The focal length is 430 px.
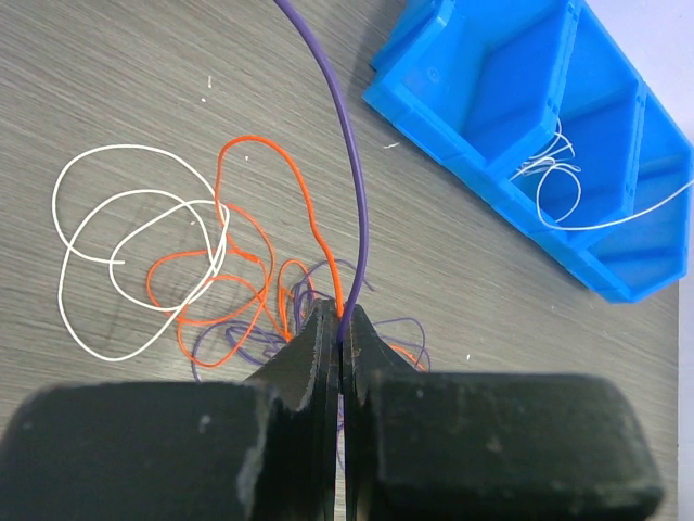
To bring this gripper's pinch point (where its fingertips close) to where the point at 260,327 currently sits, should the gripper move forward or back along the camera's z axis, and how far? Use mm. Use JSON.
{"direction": "forward", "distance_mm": 192}

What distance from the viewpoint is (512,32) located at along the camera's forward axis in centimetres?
51.0

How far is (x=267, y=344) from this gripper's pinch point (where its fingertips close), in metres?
0.208

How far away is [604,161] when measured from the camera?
505mm

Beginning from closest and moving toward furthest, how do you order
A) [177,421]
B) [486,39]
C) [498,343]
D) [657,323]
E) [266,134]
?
[177,421] < [266,134] < [498,343] < [486,39] < [657,323]

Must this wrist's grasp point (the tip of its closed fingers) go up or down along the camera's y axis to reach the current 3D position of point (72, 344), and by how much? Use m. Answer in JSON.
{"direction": "down", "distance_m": 0.035}

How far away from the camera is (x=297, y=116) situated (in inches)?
15.09

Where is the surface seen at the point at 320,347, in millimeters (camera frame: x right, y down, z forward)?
(-6, 20, 100)

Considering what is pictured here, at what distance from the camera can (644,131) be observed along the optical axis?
1.910ft

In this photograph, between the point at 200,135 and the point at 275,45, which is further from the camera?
the point at 275,45

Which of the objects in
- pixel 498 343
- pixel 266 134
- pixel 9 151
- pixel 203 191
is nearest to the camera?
pixel 9 151

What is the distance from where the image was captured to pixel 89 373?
0.276 meters

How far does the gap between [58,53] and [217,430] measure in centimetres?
35.5

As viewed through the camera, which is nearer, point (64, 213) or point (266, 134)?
point (64, 213)

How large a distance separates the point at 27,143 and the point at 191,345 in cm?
17.1

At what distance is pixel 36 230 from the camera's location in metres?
0.270

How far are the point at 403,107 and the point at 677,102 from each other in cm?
65.6

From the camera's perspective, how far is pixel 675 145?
1.923ft

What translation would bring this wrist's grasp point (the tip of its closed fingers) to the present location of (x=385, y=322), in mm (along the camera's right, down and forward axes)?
(39, 39, 257)

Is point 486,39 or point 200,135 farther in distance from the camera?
point 486,39

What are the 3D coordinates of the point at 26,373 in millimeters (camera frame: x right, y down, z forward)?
(-198, 68, 258)

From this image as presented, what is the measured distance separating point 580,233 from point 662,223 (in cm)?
18.0

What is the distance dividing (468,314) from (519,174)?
20.3 centimetres

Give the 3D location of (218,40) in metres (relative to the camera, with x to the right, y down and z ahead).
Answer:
(-0.108, -0.185, 0.351)

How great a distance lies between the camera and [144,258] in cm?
30.2

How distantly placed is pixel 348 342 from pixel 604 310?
0.643m

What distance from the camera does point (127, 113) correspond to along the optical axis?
307 millimetres
